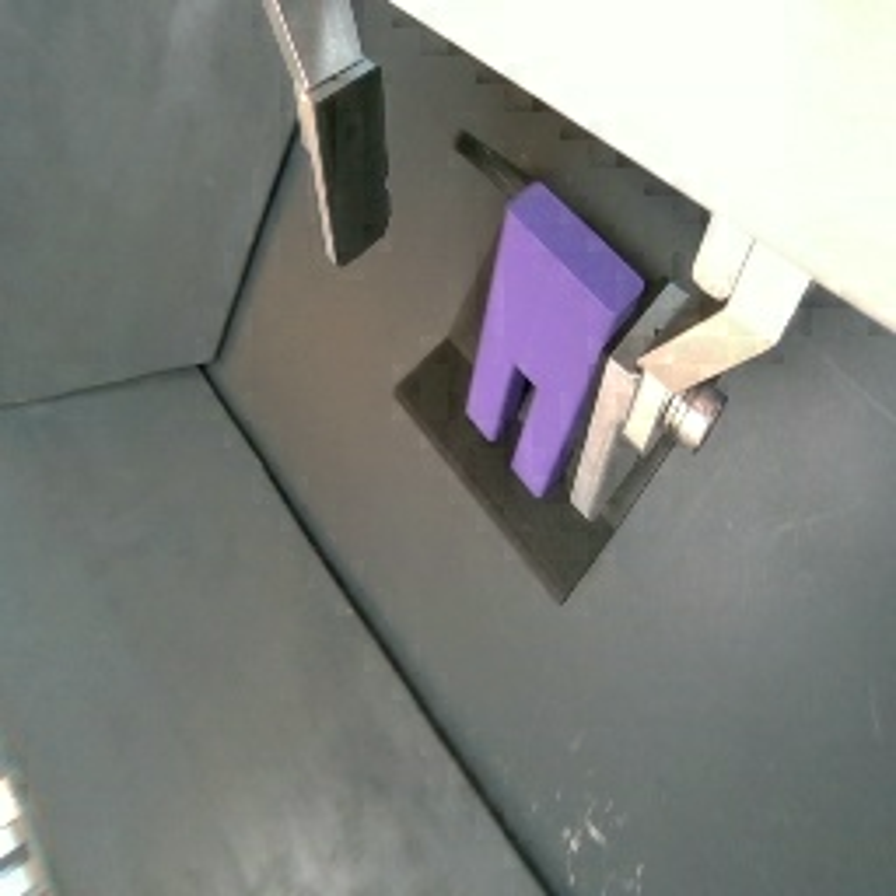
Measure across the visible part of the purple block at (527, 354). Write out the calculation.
Real size ≈ 9.9 cm
Endpoints: (490, 440), (585, 225)
Size in the image = √((585 - 490)² + (440 - 225)²) = 235 px
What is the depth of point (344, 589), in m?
0.375
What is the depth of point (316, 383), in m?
0.369
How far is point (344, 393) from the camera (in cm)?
35.8
